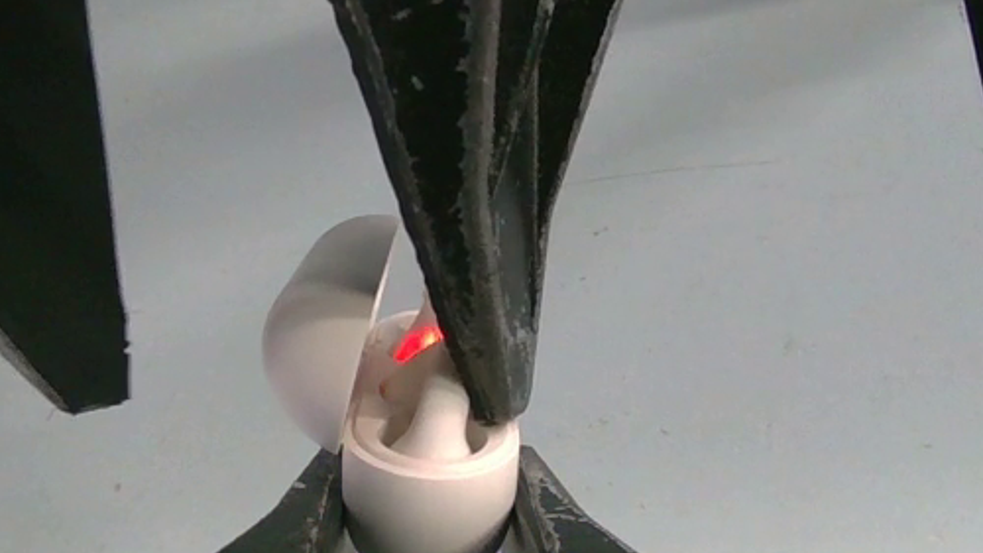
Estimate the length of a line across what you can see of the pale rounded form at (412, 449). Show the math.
Actual span ≈ 2.3 cm
Opposite edges: (342, 432), (516, 476)
Apparent span = sqrt((516 - 342)^2 + (476 - 432)^2) = 179 px
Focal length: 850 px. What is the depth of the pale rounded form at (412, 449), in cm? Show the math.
Distance from the camera = focal length * actual span / apparent span = 850 * 2.3 / 179 = 10.9 cm
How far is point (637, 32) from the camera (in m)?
0.46
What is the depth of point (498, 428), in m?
0.11
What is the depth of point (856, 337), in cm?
38.1
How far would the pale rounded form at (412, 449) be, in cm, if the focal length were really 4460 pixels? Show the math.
Distance from the camera = focal length * actual span / apparent span = 4460 * 2.3 / 179 = 57.3 cm
